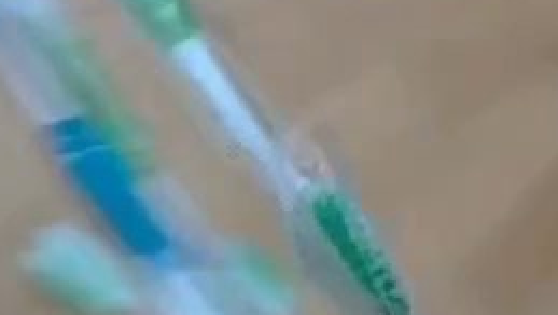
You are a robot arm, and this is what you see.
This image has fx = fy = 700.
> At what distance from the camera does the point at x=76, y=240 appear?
223 mm
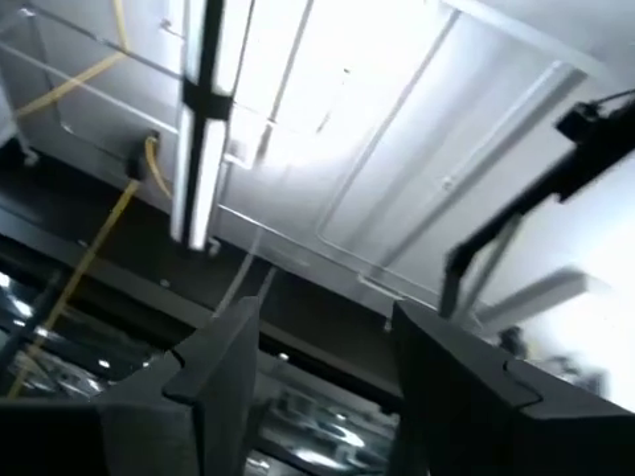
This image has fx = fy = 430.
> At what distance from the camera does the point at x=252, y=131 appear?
1935 mm
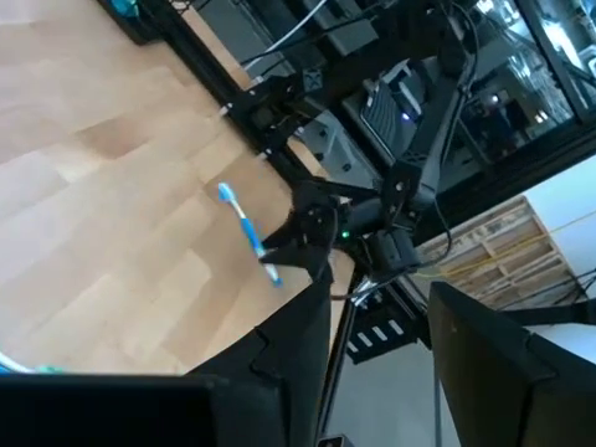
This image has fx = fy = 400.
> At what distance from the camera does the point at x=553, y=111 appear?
3113 mm
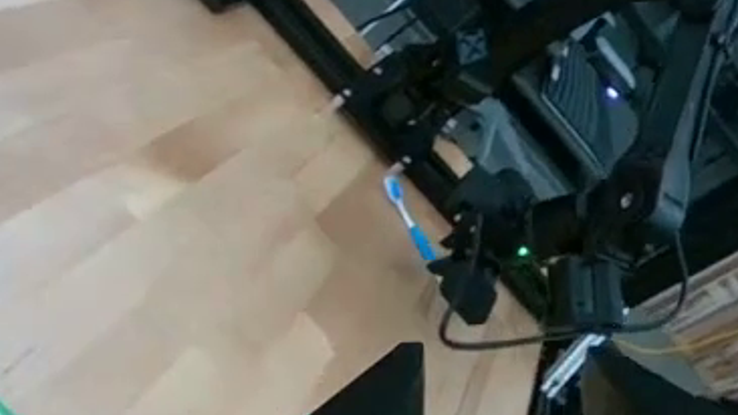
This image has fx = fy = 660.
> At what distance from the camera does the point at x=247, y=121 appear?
672 mm
